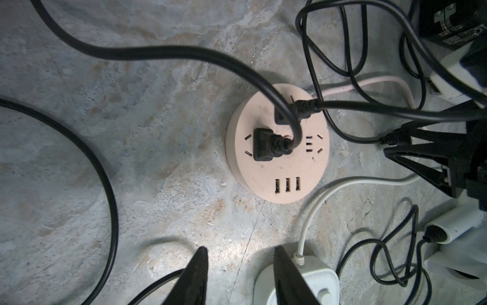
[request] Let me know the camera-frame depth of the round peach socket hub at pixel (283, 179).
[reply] 164 millimeters
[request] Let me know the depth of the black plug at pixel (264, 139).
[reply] 141 millimeters
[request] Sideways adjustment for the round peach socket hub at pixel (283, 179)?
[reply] Right: 41 millimeters
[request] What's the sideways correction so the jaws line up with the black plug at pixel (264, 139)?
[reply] Right: 20 millimeters
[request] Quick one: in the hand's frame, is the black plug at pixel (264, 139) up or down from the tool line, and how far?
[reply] Up: 36 millimeters
